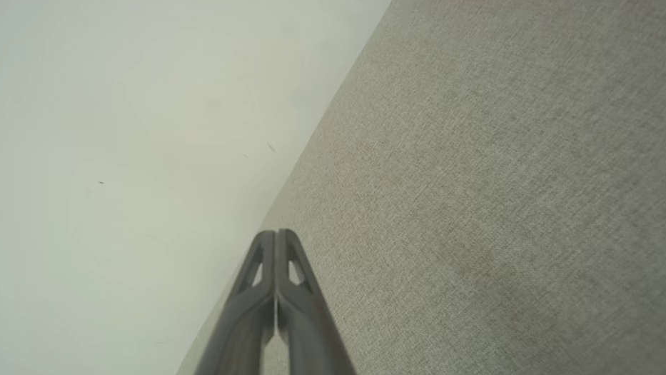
**Question:** Under 200 mm from the camera, the spot at pixel (594,284)?
A: Yes
B: No
**Answer:** A

**Question:** Tell me the distance between the camera and the spot at pixel (587,336).
A: 17 mm
B: 131 mm
C: 34 mm
D: 67 mm
**Answer:** B

**Question:** If I'm looking through this camera, how far away is the spot at pixel (22,143)?
A: 1391 mm
B: 520 mm
C: 2275 mm
D: 851 mm
**Answer:** B

**Question:** What's the camera's distance to the spot at pixel (411,172)?
A: 249 mm
B: 423 mm
**Answer:** A

**Question:** Compute the depth of the spot at pixel (538,348) in camera coordinates.
A: 357 mm
B: 224 mm
C: 141 mm
D: 88 mm
**Answer:** C

**Question:** Find the distance between the spot at pixel (238,184) and the spot at pixel (587,336).
A: 569 mm
B: 929 mm
**Answer:** A

**Question:** camera to the spot at pixel (358,95) distance pls
A: 99 mm
B: 388 mm
C: 196 mm
**Answer:** B

